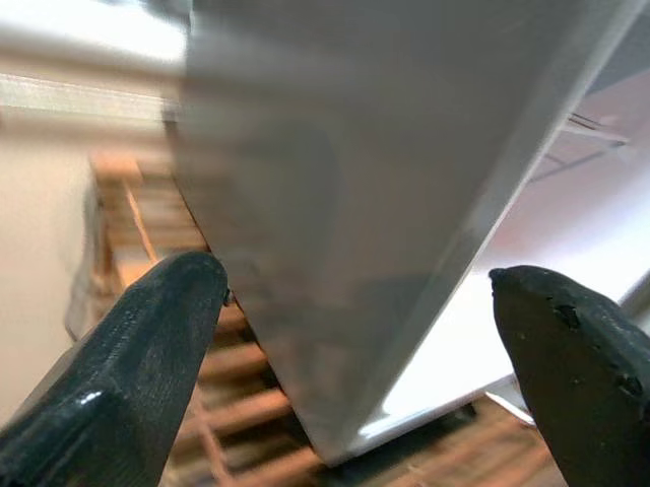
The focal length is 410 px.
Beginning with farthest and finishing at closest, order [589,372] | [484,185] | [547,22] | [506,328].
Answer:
[484,185] → [547,22] → [506,328] → [589,372]

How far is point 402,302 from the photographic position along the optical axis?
0.181 meters

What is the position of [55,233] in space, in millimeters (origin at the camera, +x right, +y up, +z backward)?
(-347, 5, -528)

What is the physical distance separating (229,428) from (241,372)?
0.142ft

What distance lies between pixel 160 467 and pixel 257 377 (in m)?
0.253

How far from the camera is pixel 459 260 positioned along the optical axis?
157 millimetres

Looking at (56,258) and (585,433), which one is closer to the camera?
(585,433)

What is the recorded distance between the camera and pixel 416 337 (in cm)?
17.9

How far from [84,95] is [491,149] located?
1.455ft

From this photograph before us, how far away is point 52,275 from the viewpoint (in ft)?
1.864

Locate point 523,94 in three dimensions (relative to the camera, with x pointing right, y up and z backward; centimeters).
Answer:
(6.3, 4.5, -13.0)

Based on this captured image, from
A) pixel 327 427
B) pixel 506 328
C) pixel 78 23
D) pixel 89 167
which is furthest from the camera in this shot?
pixel 89 167

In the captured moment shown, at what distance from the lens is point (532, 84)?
127 mm

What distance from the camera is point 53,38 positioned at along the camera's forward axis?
38.5cm

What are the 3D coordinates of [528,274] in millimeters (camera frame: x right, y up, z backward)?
(44, -8, -88)

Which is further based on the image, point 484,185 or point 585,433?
point 484,185

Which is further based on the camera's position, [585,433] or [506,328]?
[506,328]

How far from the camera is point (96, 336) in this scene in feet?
0.203

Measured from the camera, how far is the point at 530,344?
0.276ft

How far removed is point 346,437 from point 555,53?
0.701ft

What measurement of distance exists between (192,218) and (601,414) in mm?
420

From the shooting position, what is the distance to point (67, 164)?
1.563 ft
